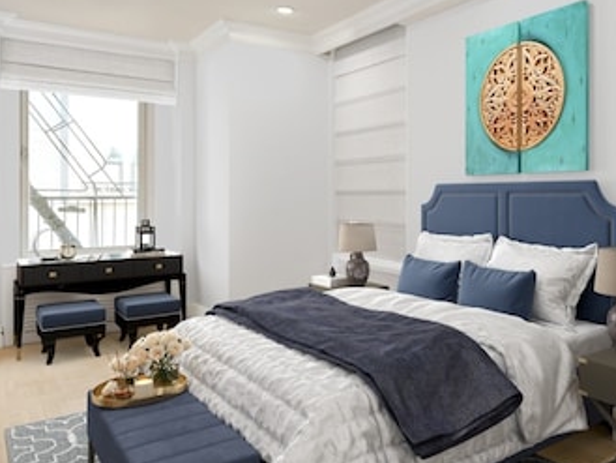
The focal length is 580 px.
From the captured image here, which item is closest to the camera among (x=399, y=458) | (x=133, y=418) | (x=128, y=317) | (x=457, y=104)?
(x=399, y=458)

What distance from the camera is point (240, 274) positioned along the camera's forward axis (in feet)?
18.2

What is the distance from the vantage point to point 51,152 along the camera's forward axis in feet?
20.0

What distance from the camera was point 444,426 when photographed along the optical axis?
2.16 m

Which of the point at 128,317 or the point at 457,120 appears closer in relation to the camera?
the point at 457,120

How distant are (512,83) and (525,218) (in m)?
0.91

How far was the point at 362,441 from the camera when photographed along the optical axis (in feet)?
6.83

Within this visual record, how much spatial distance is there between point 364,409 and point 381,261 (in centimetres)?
294

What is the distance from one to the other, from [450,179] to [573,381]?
6.39ft

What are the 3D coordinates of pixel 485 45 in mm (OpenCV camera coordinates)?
(1238, -1292, 3812)

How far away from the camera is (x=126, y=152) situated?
6.37 meters

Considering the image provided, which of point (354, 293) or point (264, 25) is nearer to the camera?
point (354, 293)

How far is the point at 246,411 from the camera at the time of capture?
2453 mm

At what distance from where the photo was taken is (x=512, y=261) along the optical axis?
331cm

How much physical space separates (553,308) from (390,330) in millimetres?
991

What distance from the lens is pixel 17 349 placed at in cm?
535

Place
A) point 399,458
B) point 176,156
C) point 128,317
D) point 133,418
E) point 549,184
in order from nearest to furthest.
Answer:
point 399,458 < point 133,418 < point 549,184 < point 128,317 < point 176,156

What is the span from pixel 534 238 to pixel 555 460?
52.3 inches

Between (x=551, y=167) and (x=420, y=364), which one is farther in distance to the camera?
(x=551, y=167)

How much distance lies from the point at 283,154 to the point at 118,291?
2007 mm

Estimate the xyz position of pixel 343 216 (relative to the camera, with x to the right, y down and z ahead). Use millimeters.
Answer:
(371, -149, 5657)

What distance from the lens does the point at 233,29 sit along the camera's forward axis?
5.38 metres

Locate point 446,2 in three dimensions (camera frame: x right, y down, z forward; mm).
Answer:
(1018, -1679, 4058)
